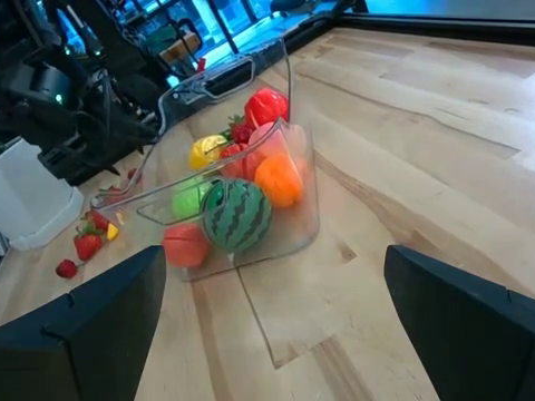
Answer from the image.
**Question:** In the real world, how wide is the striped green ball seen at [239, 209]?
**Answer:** Around 2.2 in, I'd say.

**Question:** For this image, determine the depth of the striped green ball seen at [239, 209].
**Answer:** Around 11.4 in.

